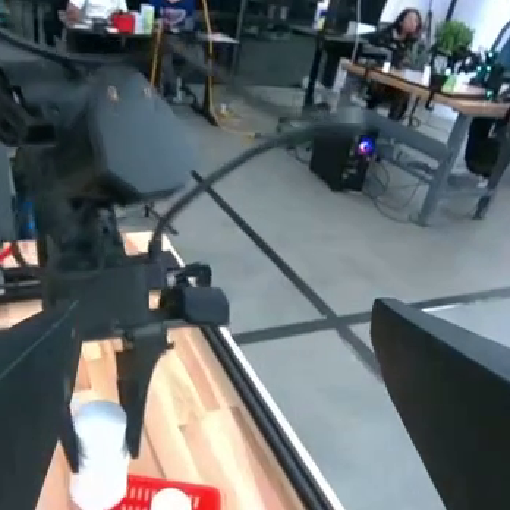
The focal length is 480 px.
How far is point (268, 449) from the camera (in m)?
0.575
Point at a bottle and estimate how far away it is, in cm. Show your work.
Position in the image: (100, 421)
Edges: (79, 454), (129, 456)
Size in the image = √((129 - 79)² + (456 - 454)²) = 50 px
Real size ≈ 3.3 cm
Depth = focal length · real size / size in the image = 480 · 3.3 / 50 = 31.7 cm
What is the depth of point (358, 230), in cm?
308.5
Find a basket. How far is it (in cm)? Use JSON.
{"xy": [145, 487], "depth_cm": 45.7}
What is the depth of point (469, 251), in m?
3.024
